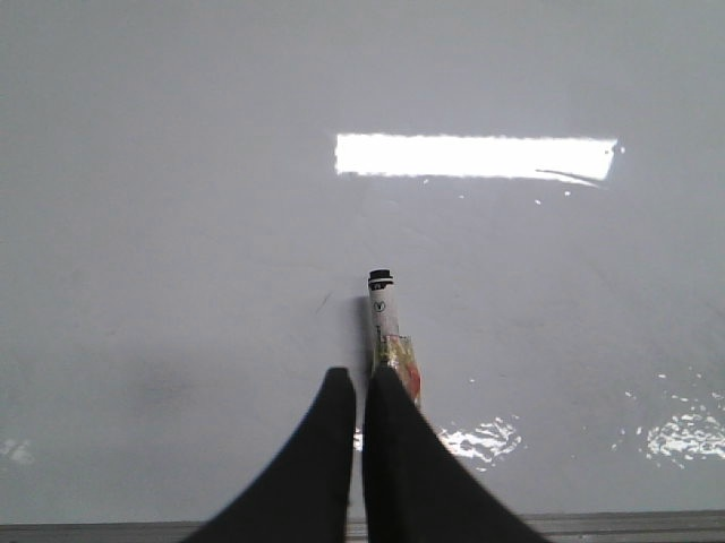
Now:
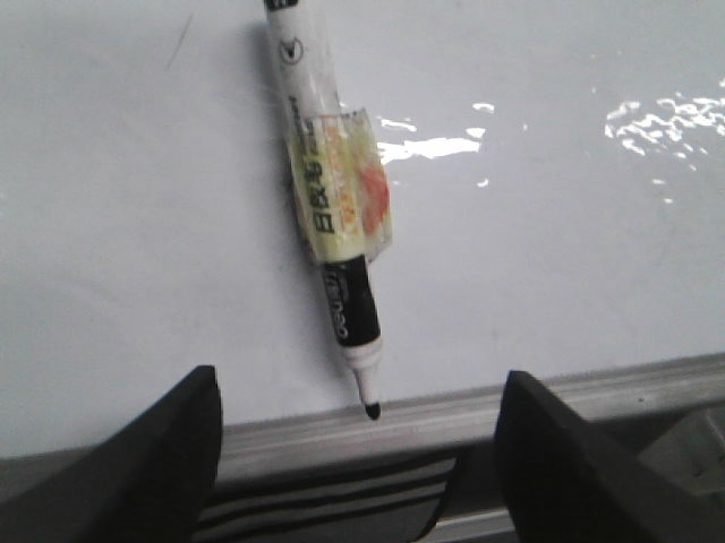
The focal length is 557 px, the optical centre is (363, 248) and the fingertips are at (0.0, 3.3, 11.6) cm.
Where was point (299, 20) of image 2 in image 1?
[384, 294]
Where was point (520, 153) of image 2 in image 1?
[490, 368]
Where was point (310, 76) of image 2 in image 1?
[387, 317]
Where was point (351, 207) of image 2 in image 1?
[401, 380]
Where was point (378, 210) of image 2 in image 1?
[414, 389]
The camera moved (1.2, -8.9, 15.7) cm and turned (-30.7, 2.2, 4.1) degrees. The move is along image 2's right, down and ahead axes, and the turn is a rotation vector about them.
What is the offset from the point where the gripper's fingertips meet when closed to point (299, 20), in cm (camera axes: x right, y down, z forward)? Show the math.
Same point in image 1: (384, 294)
Lens distortion: small
Without the rotation = (384, 294) rotated by (30.7, -2.2, -4.1) degrees = (355, -24)
Disparity in x = 355 - 299 = 56 px
Pixels from centre = 355 - 363 = -8 px
Depth = (focal length * move right - pixels from centre * move ahead) / disparity = (557 * 1.2 - (-8) * 15.7) / 56 = (668.4 - (-125.6)) / 56 = 794 / 56 = 14.2 cm
Right of the camera = (x - centre x) * depth / focal length = (299 - 363) * 14.2 / 557 = -1.6 cm
Down from the camera = (y - centre y) * depth / focal length = (20 - 248) * 14.2 / 557 = -5.8 cm
Offset = (right, down, depth) - fingertips = (-1.6, -5.8, 14.2) - (0.0, 3.3, 11.6) = (-1.6, -9.1, 2.6) cm
Would the fingertips close on that exact spot? no
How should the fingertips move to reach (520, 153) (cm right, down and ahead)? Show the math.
Same point in image 1: (490, 368)
Lens distortion: small
Without the rotation = (490, 368) rotated by (30.7, -2.2, -4.1) degrees = (469, 52)
Disparity in y = 52 - 153 = -101 px
Pixels from centre = 52 - 248 = -196 px
Depth = (focal length * move down - pixels from centre * move ahead) / disparity = (557 * (-8.9) - (-196) * 15.7) / (-101) = (-4957.3 - (-3077.2)) / (-101) = -1880.1 / (-101) = 18.6 cm
Right of the camera = (x - centre x) * depth / focal length = (520 - 363) * 18.6 / 557 = 5.2 cm
Down from the camera = (y - centre y) * depth / focal length = (153 - 248) * 18.6 / 557 = -3.2 cm
Offset = (right, down, depth) - fingertips = (5.2, -3.2, 18.6) - (0.0, 3.3, 11.6) = (5.2, -6.5, 7.0) cm
Would the fingertips close on that exact spot? no
